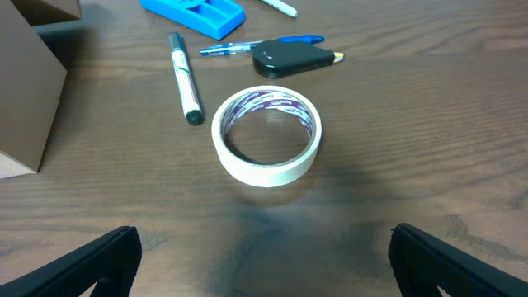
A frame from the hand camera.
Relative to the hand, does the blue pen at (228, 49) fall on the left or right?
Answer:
left
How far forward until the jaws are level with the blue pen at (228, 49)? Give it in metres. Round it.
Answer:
0.25 metres
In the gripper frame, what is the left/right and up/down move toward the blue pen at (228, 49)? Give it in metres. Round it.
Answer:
left by 0.04 metres and up by 0.05 metres
